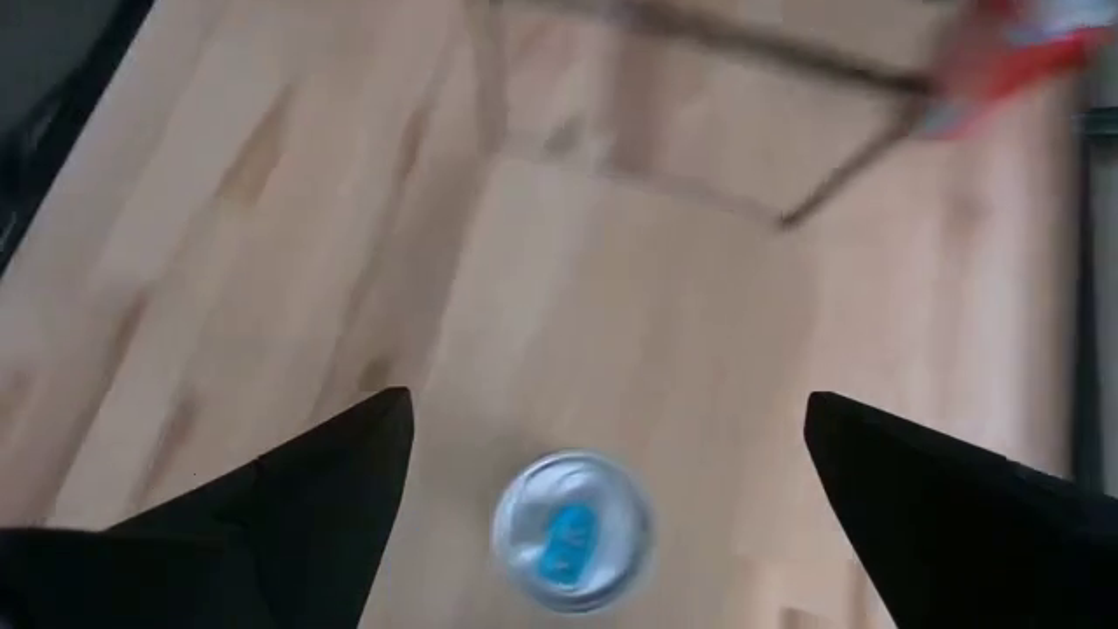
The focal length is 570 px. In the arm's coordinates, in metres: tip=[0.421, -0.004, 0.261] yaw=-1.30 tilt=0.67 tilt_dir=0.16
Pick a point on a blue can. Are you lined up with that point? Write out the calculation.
Blue can: at (572, 528)
Going straight down, the gripper lands at: (556, 462)
Gap right in the picture ~ 0.009 m
Gap up in the picture ~ -0.036 m
Picture right, in the arm's axes = (cos(yaw), sin(yaw)) = (cos(-1.30), sin(-1.30)) = (0.267, -0.964)
Picture up, in the arm's axes = (-sin(yaw), cos(yaw)) = (0.964, 0.267)
Move = gap right * picture right + gap up * picture up = 0.009 * (0.267, -0.964) + (-0.036) * (0.964, 0.267) = (-0.032, -0.018) m
New position = tip + move = (0.421, -0.004) + (-0.032, -0.018) = (0.389, -0.022) m
Length of the move = sqrt((-0.032)**2 + (-0.018)**2) = 0.037 m
Lined up (within 0.02 m)? 0.037 >= 0.02, so no
